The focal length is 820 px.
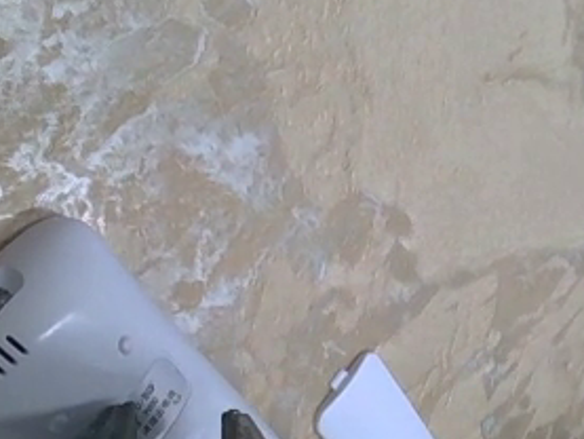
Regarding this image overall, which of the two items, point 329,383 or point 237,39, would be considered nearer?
point 237,39

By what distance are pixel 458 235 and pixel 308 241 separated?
0.201 ft

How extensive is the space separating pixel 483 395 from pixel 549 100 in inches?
3.79

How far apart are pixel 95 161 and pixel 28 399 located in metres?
0.050

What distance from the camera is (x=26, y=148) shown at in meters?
0.150

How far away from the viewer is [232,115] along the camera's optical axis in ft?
0.602

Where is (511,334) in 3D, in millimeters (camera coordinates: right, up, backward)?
(72, -38, -276)

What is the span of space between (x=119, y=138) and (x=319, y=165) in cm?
5.7

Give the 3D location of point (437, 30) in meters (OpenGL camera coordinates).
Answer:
(0.038, 0.050, -0.227)

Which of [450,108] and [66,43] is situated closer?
[66,43]

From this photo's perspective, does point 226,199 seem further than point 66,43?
Yes

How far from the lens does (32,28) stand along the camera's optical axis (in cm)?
14.9

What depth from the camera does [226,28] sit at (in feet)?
0.588

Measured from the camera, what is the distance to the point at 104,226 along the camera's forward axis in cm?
16.4

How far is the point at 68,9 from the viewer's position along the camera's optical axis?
153 millimetres

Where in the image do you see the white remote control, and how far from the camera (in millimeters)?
[39,349], 135 millimeters

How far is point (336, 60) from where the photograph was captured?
0.203 meters

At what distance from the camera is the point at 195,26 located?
17.3 centimetres
